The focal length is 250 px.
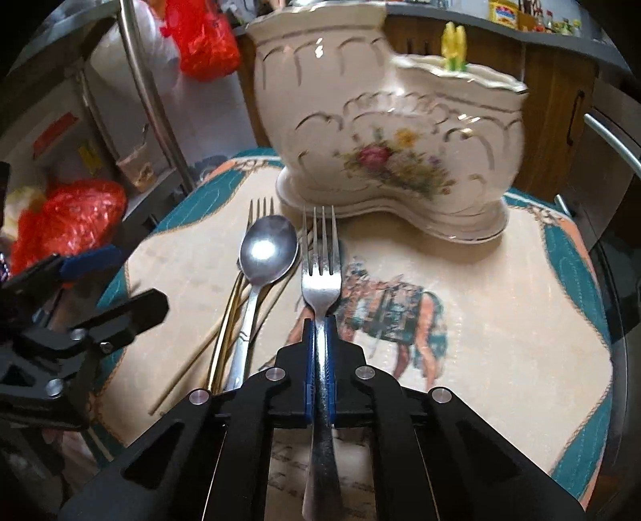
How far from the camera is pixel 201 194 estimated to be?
0.778ft

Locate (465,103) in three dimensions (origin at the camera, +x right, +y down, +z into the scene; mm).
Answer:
(67, -75, 81)

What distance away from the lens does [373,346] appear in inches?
5.01

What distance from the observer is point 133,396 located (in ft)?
0.379

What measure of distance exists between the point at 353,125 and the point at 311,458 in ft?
0.553

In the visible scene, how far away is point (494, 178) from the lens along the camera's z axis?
0.338ft

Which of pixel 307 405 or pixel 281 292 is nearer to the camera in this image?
pixel 307 405

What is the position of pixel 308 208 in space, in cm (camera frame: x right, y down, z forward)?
(-0.9, -4.0, 17.2)

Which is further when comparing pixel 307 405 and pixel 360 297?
pixel 360 297

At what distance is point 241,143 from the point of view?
1082 millimetres

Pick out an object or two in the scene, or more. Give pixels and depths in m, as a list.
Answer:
- silver fork (322, 288): 0.143 m
- gold fork (228, 316): 0.144 m
- cream ceramic utensil holder (384, 132): 0.115 m
- silver spoon (266, 250): 0.162 m

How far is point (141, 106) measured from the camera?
0.309m

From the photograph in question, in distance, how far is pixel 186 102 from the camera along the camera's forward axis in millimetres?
676

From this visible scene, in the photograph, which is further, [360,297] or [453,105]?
[360,297]

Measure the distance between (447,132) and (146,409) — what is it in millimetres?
237

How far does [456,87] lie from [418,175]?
0.057 meters

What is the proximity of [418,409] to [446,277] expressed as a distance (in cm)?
10.1

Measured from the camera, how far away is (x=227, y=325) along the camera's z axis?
141mm
